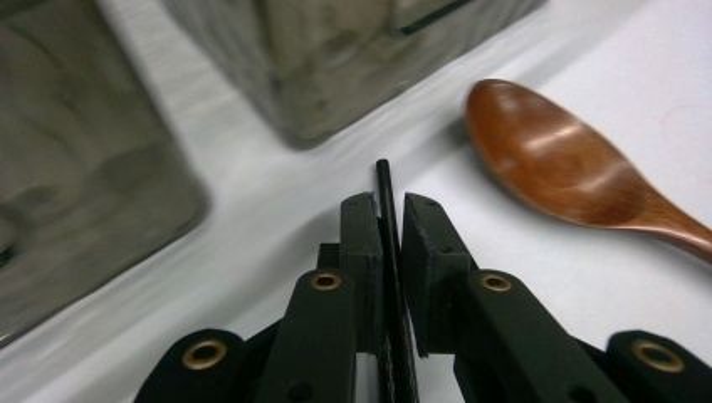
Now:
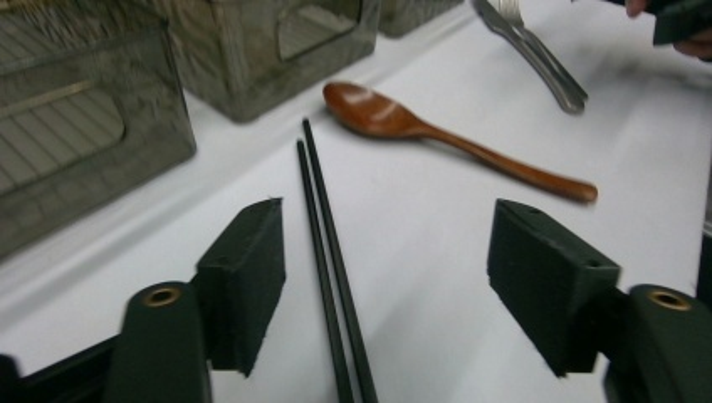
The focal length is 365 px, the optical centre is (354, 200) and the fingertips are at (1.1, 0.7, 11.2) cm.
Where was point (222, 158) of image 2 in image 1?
[262, 227]
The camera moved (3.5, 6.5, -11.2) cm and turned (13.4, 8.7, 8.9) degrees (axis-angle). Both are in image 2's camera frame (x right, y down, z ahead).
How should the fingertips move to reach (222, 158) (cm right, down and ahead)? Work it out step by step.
Same point in image 1: (262, 227)
Lens distortion: small
Without the rotation = (262, 227) rotated by (-13.4, -8.7, -8.9) degrees = (207, 340)
Disparity in y = 340 - 158 = 182 px
Pixels from centre = 340 - 200 = 140 px
Depth = (focal length * move down - pixels from centre * move ahead) / disparity = (365 * 6.5 - 140 * (-11.2)) / 182 = (2372.5 - (-1568)) / 182 = 3940.5 / 182 = 21.7 cm
Right of the camera = (x - centre x) * depth / focal length = (222 - 354) * 21.7 / 365 = -7.8 cm
Down from the camera = (y - centre y) * depth / focal length = (158 - 200) * 21.7 / 365 = -2.5 cm
From the fingertips = (right, down, depth) - fingertips = (-7.8, -2.5, 21.7) - (1.1, 0.7, 11.2) = (-8.9, -3.2, 10.5) cm
Would closing now pinch that exact spot? no
